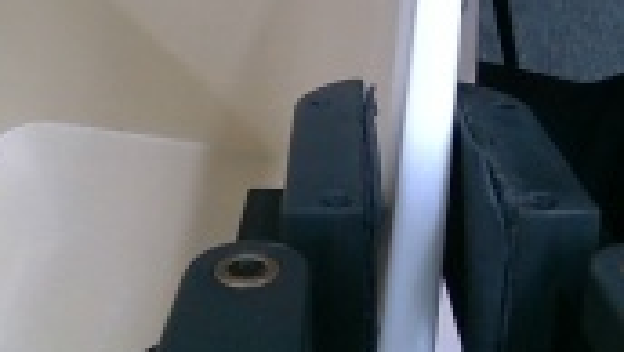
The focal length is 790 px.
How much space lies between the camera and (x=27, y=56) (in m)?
0.285

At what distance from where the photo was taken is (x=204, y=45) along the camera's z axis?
272 millimetres

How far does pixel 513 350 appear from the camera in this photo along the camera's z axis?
0.259 feet

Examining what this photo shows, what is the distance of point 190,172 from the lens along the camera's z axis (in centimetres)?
33.1

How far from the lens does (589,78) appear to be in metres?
1.099

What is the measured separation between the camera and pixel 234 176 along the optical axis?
33.1 cm

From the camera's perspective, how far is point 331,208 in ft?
0.258

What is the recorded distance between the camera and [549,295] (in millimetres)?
76

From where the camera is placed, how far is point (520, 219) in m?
0.074
